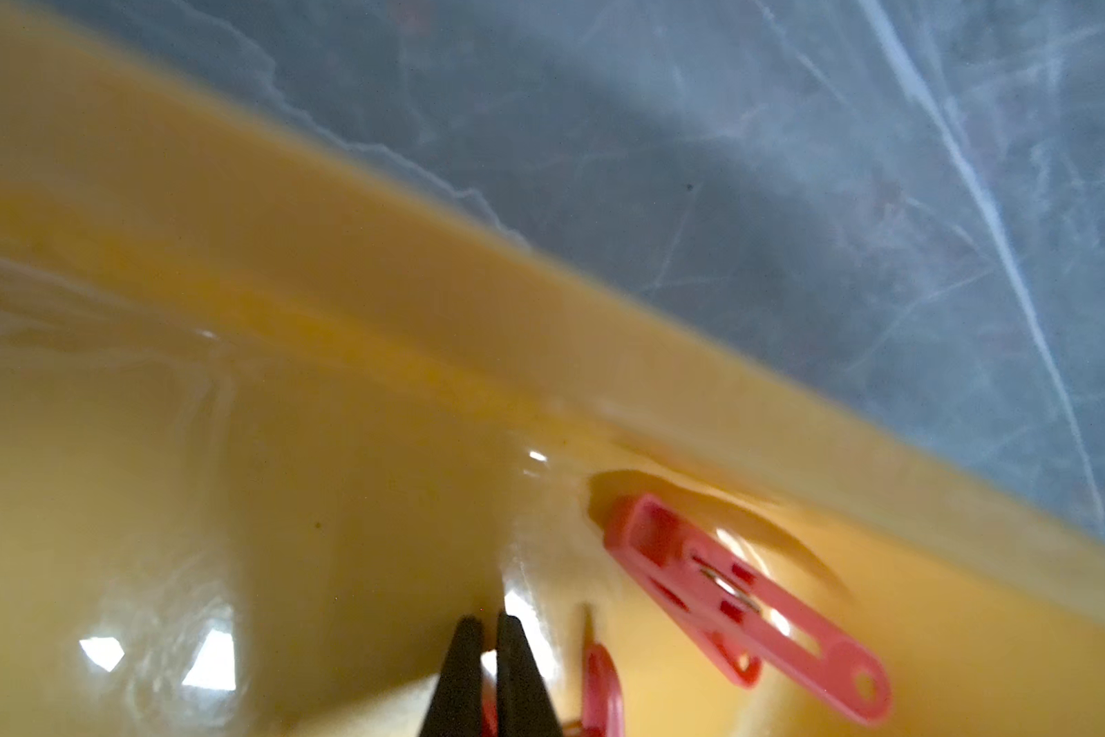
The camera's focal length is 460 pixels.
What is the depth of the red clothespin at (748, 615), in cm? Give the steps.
True span ≈ 2.1 cm
Endpoints: (714, 664), (773, 581)
Apparent span = √((773 − 714)² + (664 − 581)²) = 102 px
Distance = focal length × true span ÷ apparent span = 460 × 2.1 ÷ 102 = 9.5 cm
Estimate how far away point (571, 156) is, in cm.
8.6
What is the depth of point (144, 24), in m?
0.068
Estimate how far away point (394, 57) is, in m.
0.077
